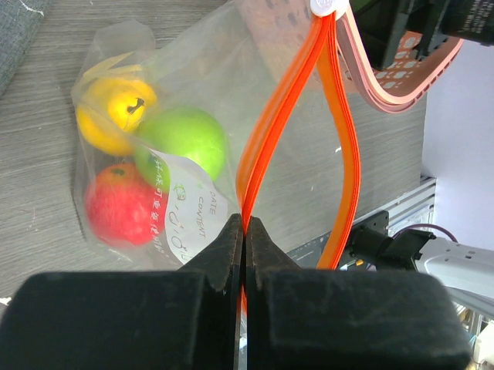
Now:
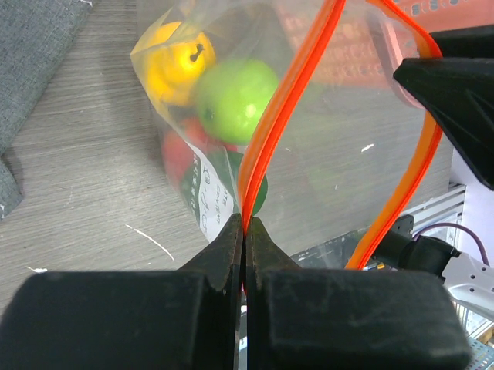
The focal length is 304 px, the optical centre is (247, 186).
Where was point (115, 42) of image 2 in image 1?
[72, 53]
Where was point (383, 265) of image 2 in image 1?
[361, 262]
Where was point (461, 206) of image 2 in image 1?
[433, 198]
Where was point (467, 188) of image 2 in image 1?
[437, 181]
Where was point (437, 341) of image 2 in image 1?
on the gripper
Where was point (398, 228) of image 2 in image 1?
[374, 225]
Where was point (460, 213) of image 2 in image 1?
[432, 206]
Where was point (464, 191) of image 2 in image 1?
[434, 184]
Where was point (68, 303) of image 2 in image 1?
on the gripper
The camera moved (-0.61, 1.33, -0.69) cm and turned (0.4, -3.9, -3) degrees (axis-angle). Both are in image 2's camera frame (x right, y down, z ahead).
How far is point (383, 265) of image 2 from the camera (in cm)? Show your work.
In image 1: (361, 262)
Lens distortion: small
Corrected for the turn = (361, 262) rotated by (-0.4, 3.9, 3) degrees = (381, 273)
Shift in y = 273 - 265 = 8 px, too small to triangulate
Depth: about 60.5 cm
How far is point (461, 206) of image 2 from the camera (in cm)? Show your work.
In image 1: (433, 198)
Lens distortion: small
Corrected for the turn = (433, 198) rotated by (-0.4, 3.9, 3) degrees = (462, 211)
Shift in y = 211 - 206 = 5 px, too small to triangulate
Depth: about 74.6 cm
